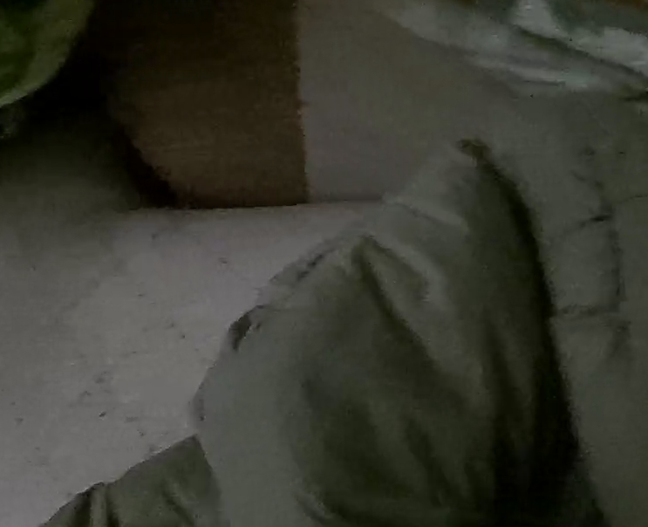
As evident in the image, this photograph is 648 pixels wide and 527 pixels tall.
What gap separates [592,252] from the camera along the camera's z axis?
9.1cm

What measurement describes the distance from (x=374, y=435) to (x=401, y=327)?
0.019m

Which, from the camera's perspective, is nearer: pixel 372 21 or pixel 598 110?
pixel 598 110

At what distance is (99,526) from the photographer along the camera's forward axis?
4.51 inches

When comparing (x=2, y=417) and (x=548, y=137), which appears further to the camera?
(x=2, y=417)

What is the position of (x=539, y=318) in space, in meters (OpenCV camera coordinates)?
(0.038, 0.009, 0.090)

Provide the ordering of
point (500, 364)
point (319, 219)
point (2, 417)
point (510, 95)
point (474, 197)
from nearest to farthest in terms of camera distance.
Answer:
point (500, 364) → point (474, 197) → point (2, 417) → point (510, 95) → point (319, 219)

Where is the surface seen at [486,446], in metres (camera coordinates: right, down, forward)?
(0.026, 0.029, 0.079)

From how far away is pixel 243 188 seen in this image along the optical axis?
0.254 metres

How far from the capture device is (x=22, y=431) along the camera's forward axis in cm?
16.2

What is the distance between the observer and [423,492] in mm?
75

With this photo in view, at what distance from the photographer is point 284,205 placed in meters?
0.257

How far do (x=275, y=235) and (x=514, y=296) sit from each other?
0.151 m

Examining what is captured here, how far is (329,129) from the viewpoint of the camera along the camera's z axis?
0.229m

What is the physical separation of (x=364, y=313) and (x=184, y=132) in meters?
0.184

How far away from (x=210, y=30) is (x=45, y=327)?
0.433 ft

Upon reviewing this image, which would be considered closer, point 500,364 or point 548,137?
point 500,364

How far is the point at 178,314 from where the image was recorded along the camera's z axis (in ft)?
0.651

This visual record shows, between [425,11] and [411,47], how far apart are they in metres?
0.025

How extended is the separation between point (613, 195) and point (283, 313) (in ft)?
0.222

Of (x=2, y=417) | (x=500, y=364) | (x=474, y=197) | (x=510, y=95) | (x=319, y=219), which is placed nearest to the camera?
(x=500, y=364)

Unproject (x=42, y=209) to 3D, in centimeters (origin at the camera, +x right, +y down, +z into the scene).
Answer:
(-13.1, -3.3, 22.8)

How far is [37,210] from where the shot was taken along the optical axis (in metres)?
0.227
